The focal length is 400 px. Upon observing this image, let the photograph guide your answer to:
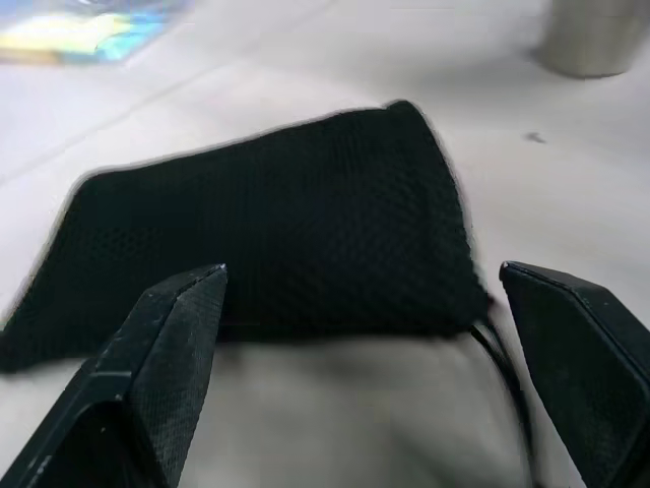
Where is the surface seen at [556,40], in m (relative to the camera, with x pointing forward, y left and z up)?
(0.194, -0.112, 0.100)

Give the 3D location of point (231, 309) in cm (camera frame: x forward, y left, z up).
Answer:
(10.8, 2.6, -1.8)

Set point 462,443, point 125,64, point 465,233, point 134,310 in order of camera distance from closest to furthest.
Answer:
point 134,310 → point 462,443 → point 465,233 → point 125,64

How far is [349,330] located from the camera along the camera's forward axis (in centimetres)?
10.9

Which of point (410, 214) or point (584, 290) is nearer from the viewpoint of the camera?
point (584, 290)

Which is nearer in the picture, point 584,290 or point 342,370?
point 584,290

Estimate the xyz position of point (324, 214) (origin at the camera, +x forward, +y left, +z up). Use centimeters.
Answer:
(12.2, 0.0, 0.9)

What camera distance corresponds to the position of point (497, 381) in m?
0.10

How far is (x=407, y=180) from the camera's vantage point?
0.13 metres

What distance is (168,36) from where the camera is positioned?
34.4 cm

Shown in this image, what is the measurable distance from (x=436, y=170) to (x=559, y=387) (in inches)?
2.98

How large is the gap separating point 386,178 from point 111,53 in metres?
0.30

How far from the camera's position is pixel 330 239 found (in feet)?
0.37

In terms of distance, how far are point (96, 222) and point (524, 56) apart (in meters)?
0.23

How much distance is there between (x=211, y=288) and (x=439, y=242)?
0.201 ft

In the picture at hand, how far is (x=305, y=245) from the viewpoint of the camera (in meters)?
0.11

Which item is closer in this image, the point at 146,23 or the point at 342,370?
the point at 342,370

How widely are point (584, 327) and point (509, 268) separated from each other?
0.03 meters

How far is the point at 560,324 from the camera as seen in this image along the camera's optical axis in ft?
0.25

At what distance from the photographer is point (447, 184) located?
4.98 inches

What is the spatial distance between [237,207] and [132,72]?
23.5 centimetres

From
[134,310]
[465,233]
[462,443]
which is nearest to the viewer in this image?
[134,310]

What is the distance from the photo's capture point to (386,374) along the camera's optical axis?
103 mm
